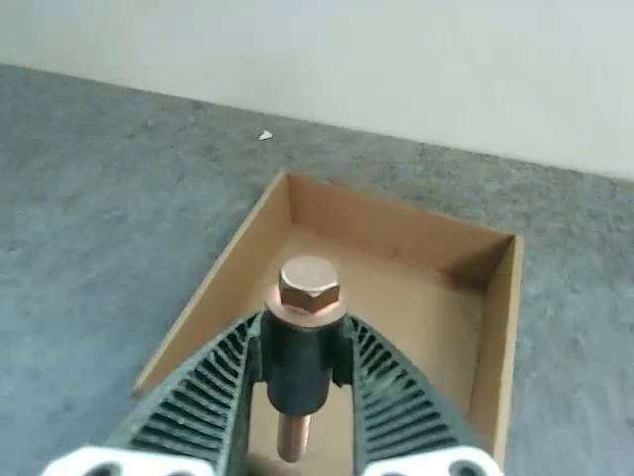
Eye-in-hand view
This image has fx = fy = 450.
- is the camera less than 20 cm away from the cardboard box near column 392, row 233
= no
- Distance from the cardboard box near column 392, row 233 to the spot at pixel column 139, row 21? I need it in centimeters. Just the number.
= 29.5
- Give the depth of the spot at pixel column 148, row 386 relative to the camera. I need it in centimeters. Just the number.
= 20.0
